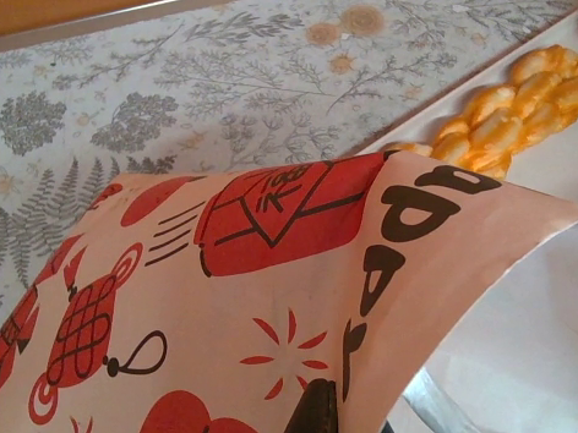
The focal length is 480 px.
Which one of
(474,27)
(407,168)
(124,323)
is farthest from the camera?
(474,27)

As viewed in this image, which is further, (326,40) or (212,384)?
(326,40)

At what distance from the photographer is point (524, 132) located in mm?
350

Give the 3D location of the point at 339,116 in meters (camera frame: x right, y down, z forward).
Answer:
(0.043, -0.083, 0.399)

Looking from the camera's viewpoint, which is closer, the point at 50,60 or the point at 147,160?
the point at 147,160

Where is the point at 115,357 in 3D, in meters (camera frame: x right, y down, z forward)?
(-0.063, 0.052, 0.177)

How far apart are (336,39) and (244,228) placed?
0.32 meters

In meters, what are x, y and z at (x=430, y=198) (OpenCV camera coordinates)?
(0.033, -0.004, 0.109)

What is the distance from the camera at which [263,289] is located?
0.486 ft

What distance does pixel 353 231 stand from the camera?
129 mm

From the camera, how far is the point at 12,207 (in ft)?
1.26

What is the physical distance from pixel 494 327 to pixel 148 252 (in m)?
0.13

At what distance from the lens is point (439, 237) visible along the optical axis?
97 mm

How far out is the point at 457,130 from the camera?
1.181ft

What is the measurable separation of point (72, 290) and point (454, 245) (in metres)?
0.19

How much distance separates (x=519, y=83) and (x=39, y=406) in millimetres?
385

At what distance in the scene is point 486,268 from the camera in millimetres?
82

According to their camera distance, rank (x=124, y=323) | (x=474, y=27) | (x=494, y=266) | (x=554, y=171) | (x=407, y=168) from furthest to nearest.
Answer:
(x=474, y=27) → (x=554, y=171) → (x=124, y=323) → (x=407, y=168) → (x=494, y=266)

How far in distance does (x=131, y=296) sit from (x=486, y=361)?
13.2 cm

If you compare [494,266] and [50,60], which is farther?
[50,60]

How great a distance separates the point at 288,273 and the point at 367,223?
0.04 m

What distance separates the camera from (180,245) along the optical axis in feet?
0.61

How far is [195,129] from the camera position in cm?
40.4
